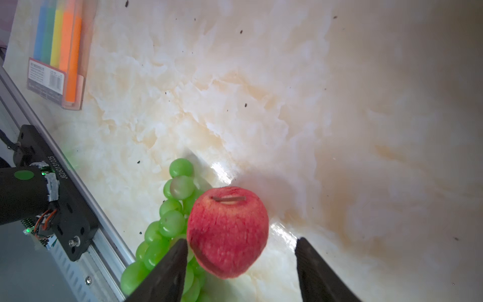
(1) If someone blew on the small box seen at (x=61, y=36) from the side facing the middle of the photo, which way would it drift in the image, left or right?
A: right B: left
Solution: B: left
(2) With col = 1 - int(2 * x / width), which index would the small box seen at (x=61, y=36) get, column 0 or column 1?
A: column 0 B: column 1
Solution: B: column 1
